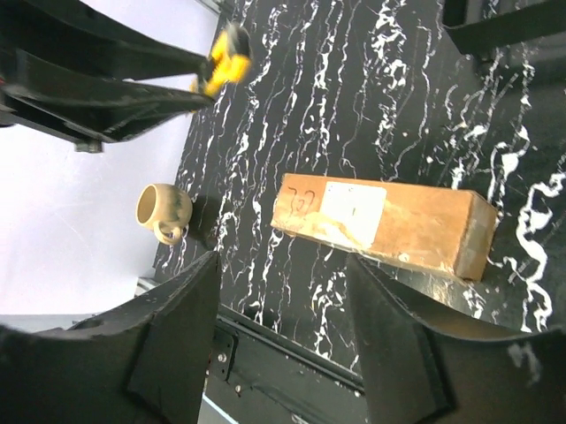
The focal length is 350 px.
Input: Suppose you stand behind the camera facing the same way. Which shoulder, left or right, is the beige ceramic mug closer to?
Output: Left.
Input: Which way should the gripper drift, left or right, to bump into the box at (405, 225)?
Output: Right.
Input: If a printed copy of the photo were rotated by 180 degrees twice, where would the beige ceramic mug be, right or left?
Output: Left.
